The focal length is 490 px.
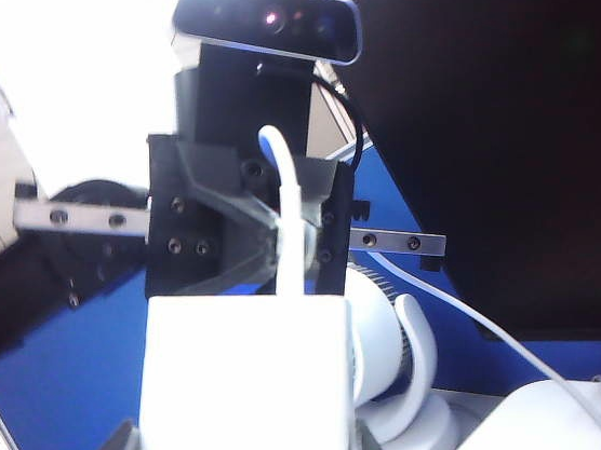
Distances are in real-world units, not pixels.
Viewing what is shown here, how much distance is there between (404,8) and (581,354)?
448 mm

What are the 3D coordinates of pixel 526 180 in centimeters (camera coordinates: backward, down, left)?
(-39.4, -3.5, -17.8)

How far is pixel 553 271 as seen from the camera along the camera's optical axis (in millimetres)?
414

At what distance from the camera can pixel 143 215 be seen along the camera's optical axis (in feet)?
0.649

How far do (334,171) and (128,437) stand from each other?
0.131 metres

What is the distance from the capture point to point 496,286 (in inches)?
18.47

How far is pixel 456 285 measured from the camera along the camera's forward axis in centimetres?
50.7

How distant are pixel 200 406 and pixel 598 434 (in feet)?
1.839

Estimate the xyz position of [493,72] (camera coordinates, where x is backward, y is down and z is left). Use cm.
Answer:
(-37.0, -11.2, -14.2)

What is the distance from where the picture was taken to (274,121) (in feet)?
0.684

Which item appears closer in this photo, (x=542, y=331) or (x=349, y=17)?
(x=349, y=17)

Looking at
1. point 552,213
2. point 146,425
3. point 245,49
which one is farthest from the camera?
point 552,213

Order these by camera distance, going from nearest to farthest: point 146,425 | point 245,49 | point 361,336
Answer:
1. point 146,425
2. point 245,49
3. point 361,336

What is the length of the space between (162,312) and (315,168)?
10.6cm

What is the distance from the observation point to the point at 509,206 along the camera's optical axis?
41.7 cm

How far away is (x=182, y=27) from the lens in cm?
18.5

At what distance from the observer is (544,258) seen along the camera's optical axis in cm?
41.5

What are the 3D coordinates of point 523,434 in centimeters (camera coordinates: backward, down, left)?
(-56.9, 24.1, -25.6)

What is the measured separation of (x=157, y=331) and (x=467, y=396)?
759 millimetres

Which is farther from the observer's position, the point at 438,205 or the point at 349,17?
the point at 438,205

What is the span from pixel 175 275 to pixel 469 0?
30.0 centimetres

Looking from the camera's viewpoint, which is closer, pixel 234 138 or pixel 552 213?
pixel 234 138

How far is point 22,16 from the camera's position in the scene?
7.519 ft
